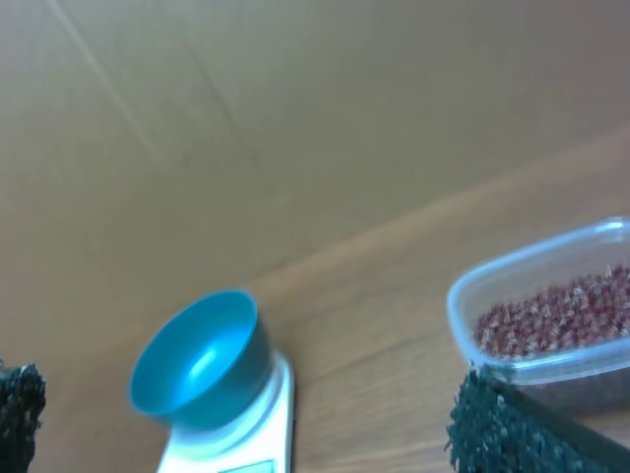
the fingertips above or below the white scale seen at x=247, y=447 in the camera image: Above.
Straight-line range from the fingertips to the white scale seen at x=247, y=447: 36.2 cm.
